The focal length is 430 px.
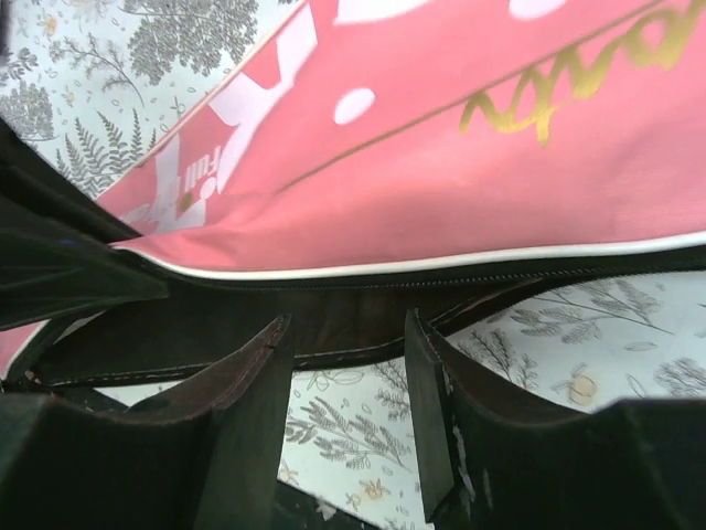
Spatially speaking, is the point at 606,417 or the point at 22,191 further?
the point at 22,191

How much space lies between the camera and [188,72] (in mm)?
295

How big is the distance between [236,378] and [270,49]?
21.2cm

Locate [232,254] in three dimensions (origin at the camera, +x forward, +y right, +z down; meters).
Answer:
(0.157, -0.044, -0.006)

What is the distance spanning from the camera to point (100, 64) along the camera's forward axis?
33.6cm

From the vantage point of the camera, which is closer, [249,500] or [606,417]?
[606,417]

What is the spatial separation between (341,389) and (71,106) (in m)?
0.323

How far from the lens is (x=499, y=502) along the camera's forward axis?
6.1 cm

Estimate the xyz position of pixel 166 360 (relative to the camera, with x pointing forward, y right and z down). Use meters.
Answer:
(0.316, -0.137, 0.066)

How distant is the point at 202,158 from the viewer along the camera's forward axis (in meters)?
0.245

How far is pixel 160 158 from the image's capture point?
0.289 metres

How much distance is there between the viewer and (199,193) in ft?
0.760

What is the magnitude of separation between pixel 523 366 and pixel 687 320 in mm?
69

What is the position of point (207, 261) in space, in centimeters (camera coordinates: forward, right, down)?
(15.9, -5.3, -0.3)

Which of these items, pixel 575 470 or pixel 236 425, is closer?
pixel 575 470

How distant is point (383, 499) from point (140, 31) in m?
0.358

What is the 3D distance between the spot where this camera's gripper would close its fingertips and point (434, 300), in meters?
0.088

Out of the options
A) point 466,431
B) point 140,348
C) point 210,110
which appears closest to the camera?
point 466,431

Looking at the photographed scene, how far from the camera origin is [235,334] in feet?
0.934

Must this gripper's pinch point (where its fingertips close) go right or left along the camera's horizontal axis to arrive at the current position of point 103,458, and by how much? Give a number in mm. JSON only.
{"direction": "left", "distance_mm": 24}

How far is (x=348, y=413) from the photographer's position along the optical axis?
256 mm

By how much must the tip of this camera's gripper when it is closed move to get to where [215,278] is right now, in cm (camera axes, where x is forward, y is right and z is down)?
(0.3, -4.7, -1.6)

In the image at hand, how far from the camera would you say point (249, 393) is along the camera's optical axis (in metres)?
0.086

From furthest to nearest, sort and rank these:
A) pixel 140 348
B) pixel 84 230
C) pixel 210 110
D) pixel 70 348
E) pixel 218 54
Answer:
pixel 70 348 → pixel 140 348 → pixel 218 54 → pixel 210 110 → pixel 84 230

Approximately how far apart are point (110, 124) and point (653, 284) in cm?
37.2

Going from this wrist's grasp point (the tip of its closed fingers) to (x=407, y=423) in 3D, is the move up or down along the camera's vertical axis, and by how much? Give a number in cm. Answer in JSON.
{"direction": "down", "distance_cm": 6.6}

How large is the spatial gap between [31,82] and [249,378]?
43.6 cm
